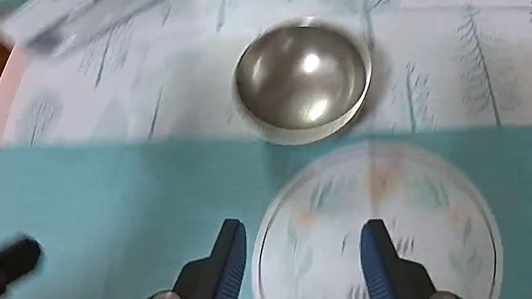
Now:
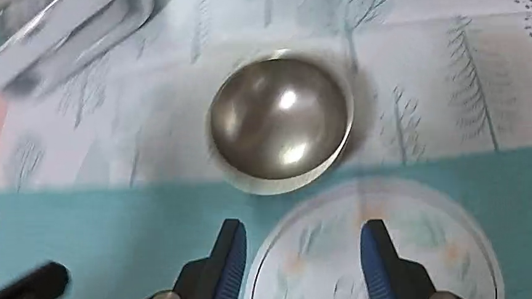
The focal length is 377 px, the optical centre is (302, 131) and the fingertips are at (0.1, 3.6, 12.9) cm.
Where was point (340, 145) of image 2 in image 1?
[355, 107]
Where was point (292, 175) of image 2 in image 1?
[311, 127]
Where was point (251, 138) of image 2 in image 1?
[274, 93]
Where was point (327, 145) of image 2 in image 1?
[345, 105]
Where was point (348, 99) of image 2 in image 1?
[366, 67]
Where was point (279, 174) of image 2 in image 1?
[298, 126]
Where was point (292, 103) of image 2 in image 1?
[315, 65]
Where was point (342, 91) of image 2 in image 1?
[361, 59]
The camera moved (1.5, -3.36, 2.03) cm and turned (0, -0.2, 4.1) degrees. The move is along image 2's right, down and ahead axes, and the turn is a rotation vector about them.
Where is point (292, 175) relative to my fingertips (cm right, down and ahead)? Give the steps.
Match in image 1: (311, 127)
Lens distortion: small
Without the rotation = (311, 127) rotated by (0, 0.2, -4.1) degrees = (312, 126)
Parallax in y = 126 - 175 = -49 px
Pixels from centre = 126 - 131 = -5 px
Depth = (focal length · move down - pixels from centre · move ahead) / parallax = (377 · (-3.36) - (-5) · 2.03) / (-49) = (-1266.72 - (-10.15)) / (-49) = -1256.57 / (-49) = 25.6 cm
Right of the camera = (x - centre x) · depth / focal length = (292 - 302) · 25.6 / 377 = -0.7 cm
Down from the camera = (y - centre y) · depth / focal length = (175 - 131) · 25.6 / 377 = 3.0 cm
From the fingertips = (right, down, depth) - fingertips = (-0.7, 3.0, 25.6) - (0.1, 3.6, 12.9) = (-0.8, -0.6, 12.7) cm
Between the fingers? no
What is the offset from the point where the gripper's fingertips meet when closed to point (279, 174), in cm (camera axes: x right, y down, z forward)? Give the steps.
Match in image 1: (298, 126)
Lens distortion: small
Without the rotation = (298, 126) rotated by (0, 0.2, -4.1) degrees = (299, 126)
Parallax in y = 126 - 174 = -48 px
Pixels from centre = 126 - 131 = -5 px
Depth = (focal length · move down - pixels from centre · move ahead) / parallax = (377 · (-3.36) - (-5) · 2.03) / (-48) = (-1266.72 - (-10.15)) / (-48) = -1256.57 / (-48) = 26.2 cm
Right of the camera = (x - centre x) · depth / focal length = (279 - 302) · 26.2 / 377 = -1.6 cm
Down from the camera = (y - centre y) · depth / focal length = (174 - 131) · 26.2 / 377 = 3.0 cm
From the fingertips = (right, down, depth) - fingertips = (-1.6, 3.0, 26.2) - (0.1, 3.6, 12.9) = (-1.7, -0.6, 13.3) cm
Between the fingers? no
